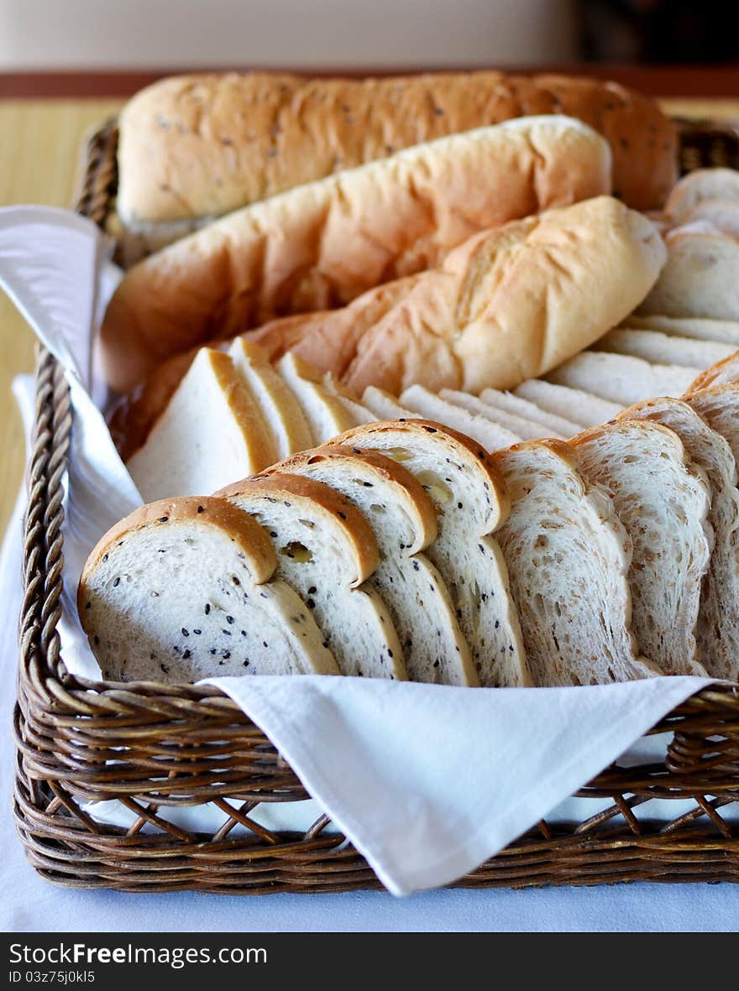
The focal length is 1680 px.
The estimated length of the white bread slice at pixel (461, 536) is 120 millimetres.
